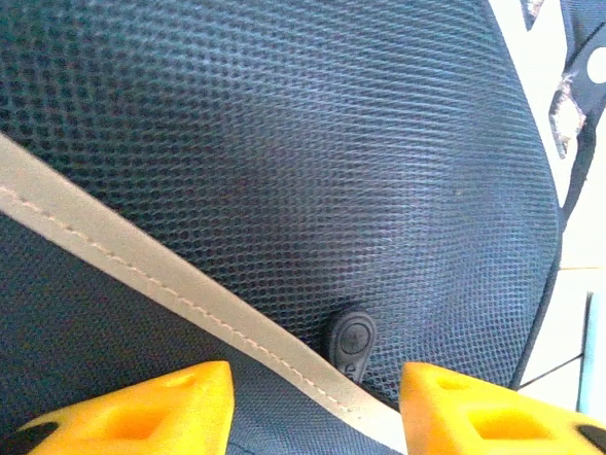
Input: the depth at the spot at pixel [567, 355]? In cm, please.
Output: Looks like 42.5 cm.
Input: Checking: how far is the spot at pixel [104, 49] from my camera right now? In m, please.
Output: It's about 0.068 m away.
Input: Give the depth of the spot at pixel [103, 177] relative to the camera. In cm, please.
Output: That's 7.2 cm.
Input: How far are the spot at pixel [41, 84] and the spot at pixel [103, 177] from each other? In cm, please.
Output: Around 1.7 cm, point to point.
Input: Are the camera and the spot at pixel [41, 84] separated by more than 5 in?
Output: No
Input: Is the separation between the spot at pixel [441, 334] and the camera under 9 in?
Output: Yes
